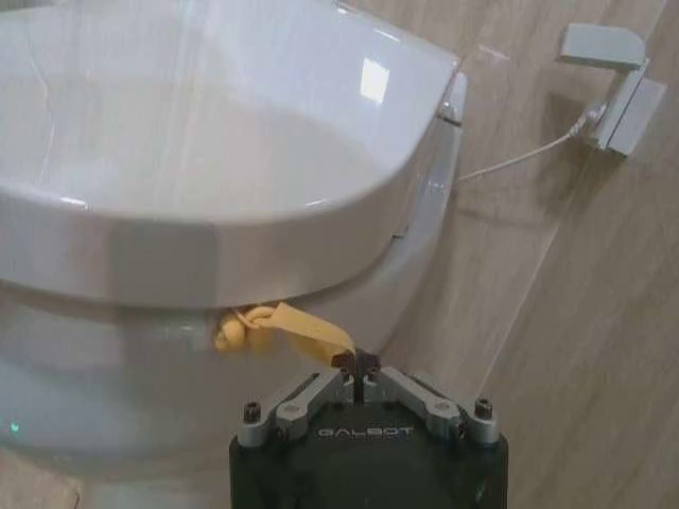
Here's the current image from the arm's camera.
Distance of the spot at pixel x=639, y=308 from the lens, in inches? about 15.3 in
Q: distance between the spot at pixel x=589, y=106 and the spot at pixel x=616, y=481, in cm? about 46.1 cm
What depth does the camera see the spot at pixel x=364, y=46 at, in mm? about 375 mm
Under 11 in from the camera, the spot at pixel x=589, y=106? no
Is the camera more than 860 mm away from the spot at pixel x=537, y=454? no
